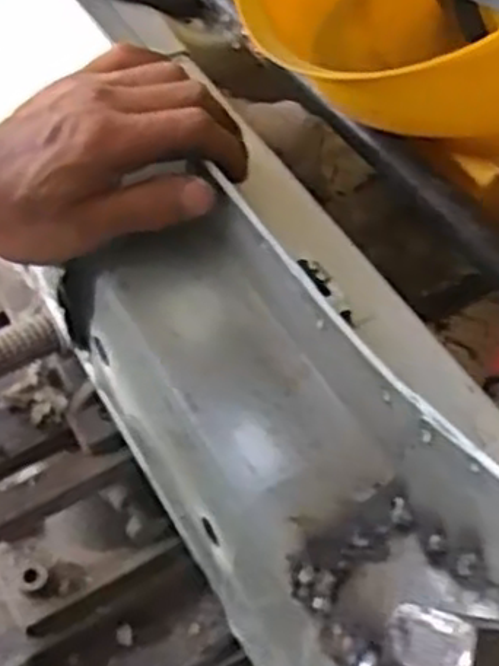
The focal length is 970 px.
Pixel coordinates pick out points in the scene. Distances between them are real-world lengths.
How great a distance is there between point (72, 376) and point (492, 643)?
1.497 feet

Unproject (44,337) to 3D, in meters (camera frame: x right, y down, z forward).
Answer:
(-0.132, 0.001, 0.642)

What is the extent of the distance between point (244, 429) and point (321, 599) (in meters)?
0.08

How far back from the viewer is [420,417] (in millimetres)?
368

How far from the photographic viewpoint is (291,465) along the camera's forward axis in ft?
1.35

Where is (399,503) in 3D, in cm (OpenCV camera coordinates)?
(5.9, 6.6, 39.6)

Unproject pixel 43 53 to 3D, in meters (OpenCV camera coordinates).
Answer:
(-0.125, -0.169, 0.573)

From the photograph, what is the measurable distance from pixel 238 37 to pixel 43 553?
1.450ft

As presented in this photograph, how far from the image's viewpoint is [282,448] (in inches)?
16.36

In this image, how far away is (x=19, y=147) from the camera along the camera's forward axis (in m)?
0.45

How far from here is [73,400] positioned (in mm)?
653

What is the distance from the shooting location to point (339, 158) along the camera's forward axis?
2.284 ft

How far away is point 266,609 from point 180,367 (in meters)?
0.11

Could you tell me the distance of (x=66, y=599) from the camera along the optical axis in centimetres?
79.9

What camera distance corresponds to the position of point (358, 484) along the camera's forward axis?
0.41 metres

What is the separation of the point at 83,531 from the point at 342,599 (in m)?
0.48

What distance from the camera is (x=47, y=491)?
628mm
